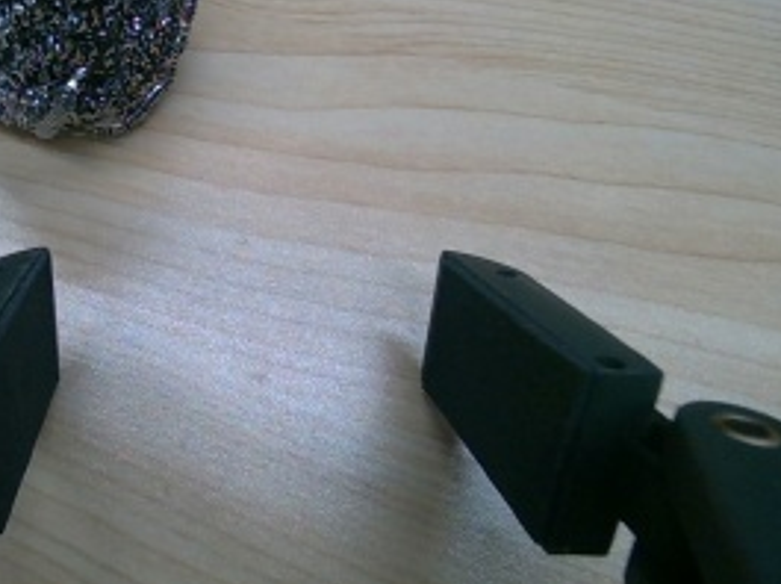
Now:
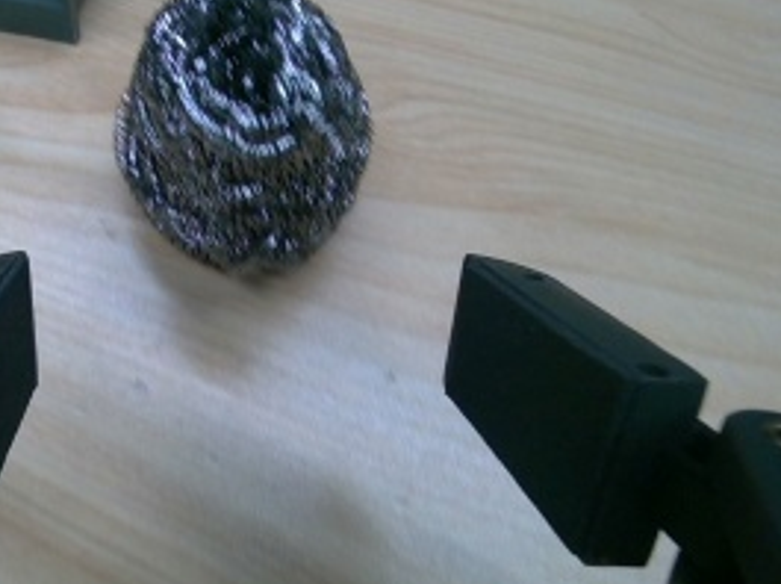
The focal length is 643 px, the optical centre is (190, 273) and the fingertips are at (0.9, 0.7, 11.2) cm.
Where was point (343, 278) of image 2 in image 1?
[187, 140]
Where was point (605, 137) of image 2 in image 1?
out of view
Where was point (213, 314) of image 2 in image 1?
[32, 193]
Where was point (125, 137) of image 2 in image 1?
out of view
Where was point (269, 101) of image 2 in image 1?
out of view
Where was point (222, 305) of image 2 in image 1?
[43, 182]
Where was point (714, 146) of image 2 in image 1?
out of view
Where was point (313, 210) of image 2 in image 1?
[120, 39]
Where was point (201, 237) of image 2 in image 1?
out of view
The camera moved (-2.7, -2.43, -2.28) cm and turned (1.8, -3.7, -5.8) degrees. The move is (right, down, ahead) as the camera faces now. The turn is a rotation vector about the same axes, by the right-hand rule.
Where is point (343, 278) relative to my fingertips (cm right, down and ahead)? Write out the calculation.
In image 1: (187, 140)
Lens distortion: small
Without the rotation = (187, 140) rotated by (-1.8, 3.7, 5.8) degrees = (241, 163)
Parallax in y = 163 - 278 = -115 px
Pixels from centre = 163 - 273 = -110 px
Depth = (focal length * move down - pixels from centre * move ahead) / parallax = (643 * (-2.43) - (-110) * (-2.28)) / (-115) = (-1562.49 - 250.8) / (-115) = -1813.29 / (-115) = 15.8 cm
Right of the camera = (x - centre x) * depth / focal length = (343 - 190) * 15.8 / 643 = 3.8 cm
Down from the camera = (y - centre y) * depth / focal length = (278 - 273) * 15.8 / 643 = 0.1 cm
Offset = (right, down, depth) - fingertips = (3.8, 0.1, 15.8) - (0.9, 0.7, 11.2) = (2.9, -0.6, 4.6) cm
Would the fingertips close on that exact spot? no
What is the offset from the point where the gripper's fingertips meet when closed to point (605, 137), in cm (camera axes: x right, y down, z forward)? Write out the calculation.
In image 1: out of view, so can't triangulate
Depth by eye ~ 18.2 cm
Right of the camera ~ 11.9 cm
Down from the camera ~ -3.9 cm
Offset = (right, down, depth) - fingertips = (11.9, -3.9, 18.2) - (0.9, 0.7, 11.2) = (11.0, -4.6, 7.0) cm
Would the fingertips close on that exact spot? no
